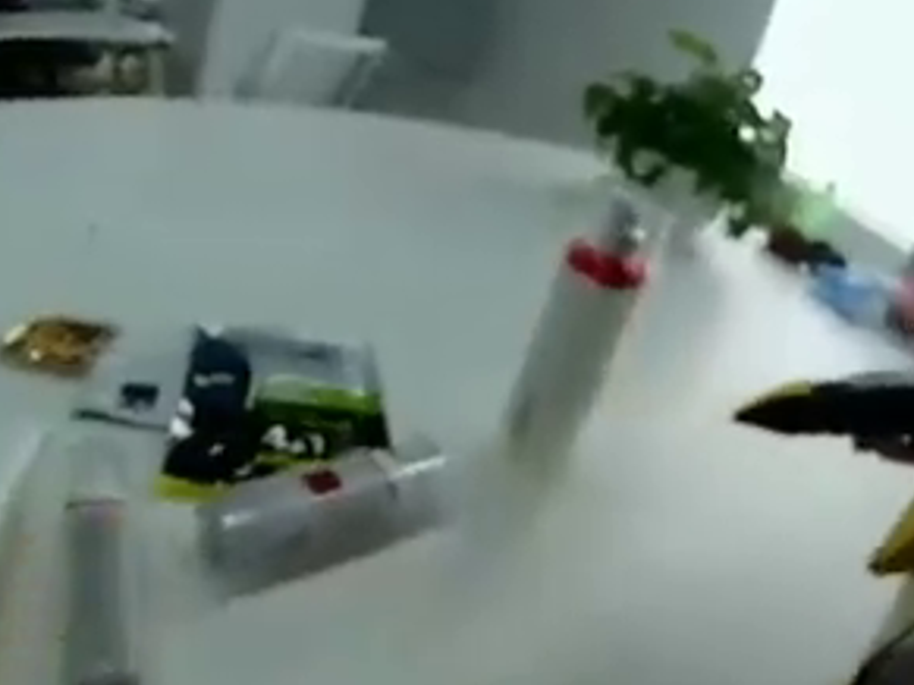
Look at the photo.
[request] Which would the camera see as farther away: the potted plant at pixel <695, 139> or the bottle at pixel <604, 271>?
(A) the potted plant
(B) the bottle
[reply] A
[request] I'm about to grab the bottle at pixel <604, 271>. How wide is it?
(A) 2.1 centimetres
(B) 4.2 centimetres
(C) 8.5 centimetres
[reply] B
